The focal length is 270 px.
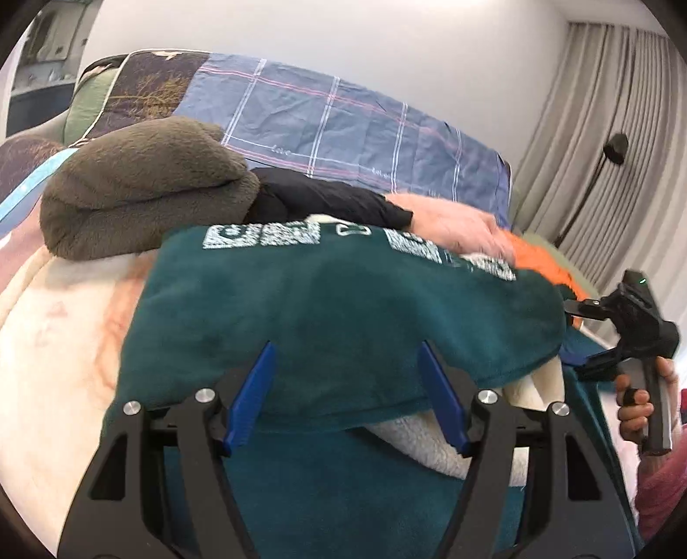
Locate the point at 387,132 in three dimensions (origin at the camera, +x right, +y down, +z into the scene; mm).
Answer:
(170, -572, 932)

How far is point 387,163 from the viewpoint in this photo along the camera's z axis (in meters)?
0.940

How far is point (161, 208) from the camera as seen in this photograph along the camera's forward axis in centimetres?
21.6

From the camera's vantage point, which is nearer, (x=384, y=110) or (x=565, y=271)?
(x=565, y=271)

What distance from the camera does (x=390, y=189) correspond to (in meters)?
0.936

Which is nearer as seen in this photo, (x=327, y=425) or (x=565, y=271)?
(x=327, y=425)

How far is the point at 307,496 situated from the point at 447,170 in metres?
1.180

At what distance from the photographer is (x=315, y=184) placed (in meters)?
0.326

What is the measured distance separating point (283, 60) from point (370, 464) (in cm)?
126.8

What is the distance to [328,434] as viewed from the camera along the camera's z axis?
0.144 meters

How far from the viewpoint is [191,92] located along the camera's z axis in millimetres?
675

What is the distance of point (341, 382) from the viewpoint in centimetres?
12.1

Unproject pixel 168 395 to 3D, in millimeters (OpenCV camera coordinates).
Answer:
(-77, 51, 91)

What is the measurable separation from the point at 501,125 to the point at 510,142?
13.1 centimetres

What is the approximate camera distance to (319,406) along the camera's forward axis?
0.114 metres

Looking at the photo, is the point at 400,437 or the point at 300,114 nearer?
the point at 400,437

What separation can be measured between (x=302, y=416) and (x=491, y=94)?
5.455 ft

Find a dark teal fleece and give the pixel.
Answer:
(345, 303)
